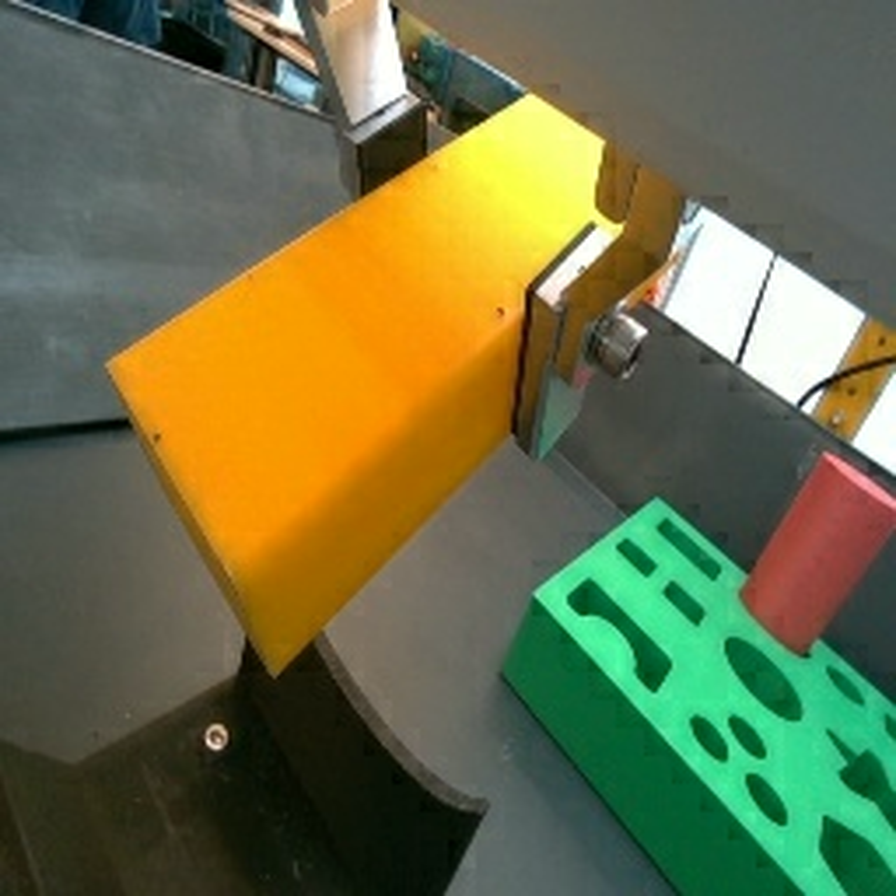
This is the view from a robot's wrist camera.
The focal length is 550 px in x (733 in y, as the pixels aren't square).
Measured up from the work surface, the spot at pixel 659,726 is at 49 mm.
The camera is 220 mm above the work surface.
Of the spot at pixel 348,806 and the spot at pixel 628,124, the spot at pixel 348,806 is lower.
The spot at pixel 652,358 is 109 mm above the work surface.
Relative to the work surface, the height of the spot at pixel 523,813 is 0 mm.
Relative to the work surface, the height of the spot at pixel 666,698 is 50 mm.
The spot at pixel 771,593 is 68 mm above the work surface.
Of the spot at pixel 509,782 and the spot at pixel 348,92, the spot at pixel 509,782 is lower.
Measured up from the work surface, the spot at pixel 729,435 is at 98 mm.
